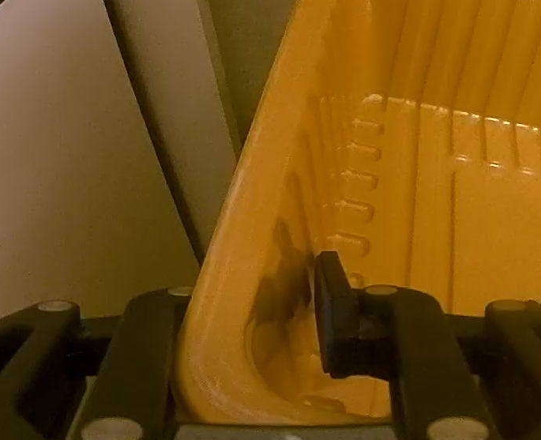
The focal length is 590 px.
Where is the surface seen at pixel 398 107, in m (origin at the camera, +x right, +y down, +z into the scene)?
(0.057, -0.050, 0.256)

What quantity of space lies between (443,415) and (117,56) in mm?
389

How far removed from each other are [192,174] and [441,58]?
0.309m

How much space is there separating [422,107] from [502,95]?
0.037 meters

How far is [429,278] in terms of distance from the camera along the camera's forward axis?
0.204 metres

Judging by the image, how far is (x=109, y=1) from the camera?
1.262 ft

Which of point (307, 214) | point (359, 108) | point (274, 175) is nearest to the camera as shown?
point (274, 175)

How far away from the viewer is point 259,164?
5.26 inches

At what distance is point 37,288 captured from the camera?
36.8 centimetres

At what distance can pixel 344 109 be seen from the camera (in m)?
0.227

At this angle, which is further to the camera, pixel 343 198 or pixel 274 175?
pixel 343 198

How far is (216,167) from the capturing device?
19.75 inches

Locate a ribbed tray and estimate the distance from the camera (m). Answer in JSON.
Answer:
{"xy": [460, 95], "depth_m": 0.251}

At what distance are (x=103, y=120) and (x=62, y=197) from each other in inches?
2.57

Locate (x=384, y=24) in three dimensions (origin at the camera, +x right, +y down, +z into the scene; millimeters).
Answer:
(48, -82, 236)

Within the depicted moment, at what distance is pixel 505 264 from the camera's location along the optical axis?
20.9 centimetres

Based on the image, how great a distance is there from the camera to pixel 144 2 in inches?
15.04

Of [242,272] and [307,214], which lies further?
[307,214]
